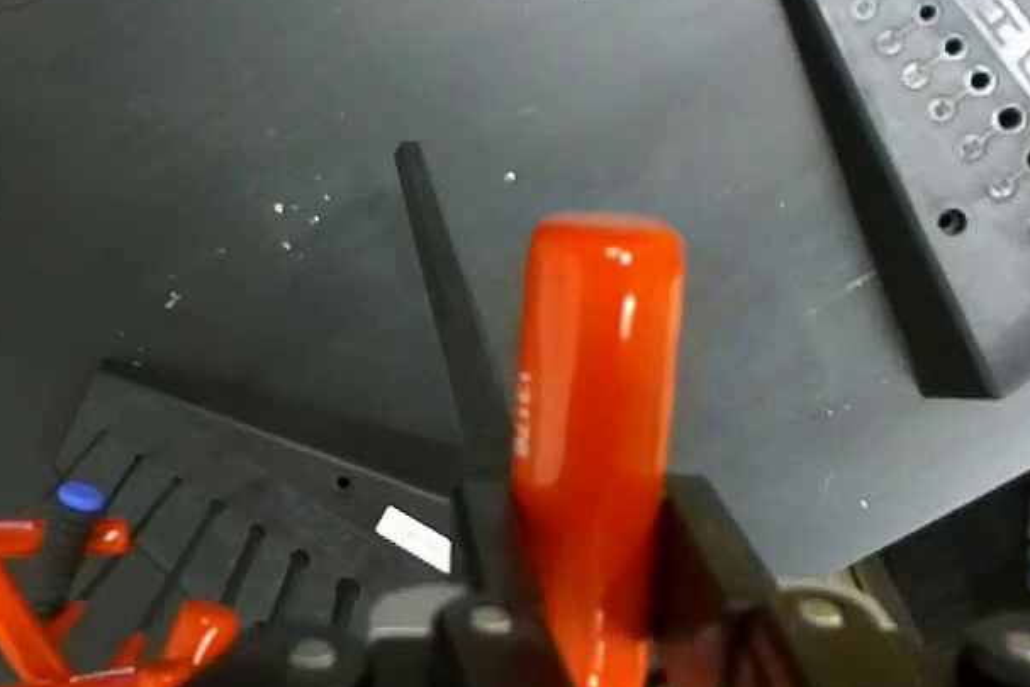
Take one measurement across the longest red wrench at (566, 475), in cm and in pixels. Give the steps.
True size ≈ 2.0 cm
Opposite edges: (512, 470), (664, 485)
Size in pixels = √((664 − 512)² + (485 − 470)²) = 153 px
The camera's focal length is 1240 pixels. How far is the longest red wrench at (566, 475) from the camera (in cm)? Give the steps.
Depth = focal length × true size ÷ size in pixels = 1240 × 2.0 ÷ 153 = 16.2 cm
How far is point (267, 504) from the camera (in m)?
0.54
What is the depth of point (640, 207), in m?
0.52
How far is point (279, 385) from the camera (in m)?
0.55
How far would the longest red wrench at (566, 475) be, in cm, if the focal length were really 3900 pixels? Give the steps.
Depth = focal length × true size ÷ size in pixels = 3900 × 2.0 ÷ 153 = 51.0 cm
